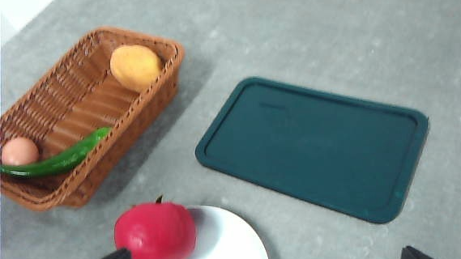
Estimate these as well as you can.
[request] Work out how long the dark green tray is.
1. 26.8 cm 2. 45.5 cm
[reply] 1
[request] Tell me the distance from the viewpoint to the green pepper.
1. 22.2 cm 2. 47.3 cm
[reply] 2
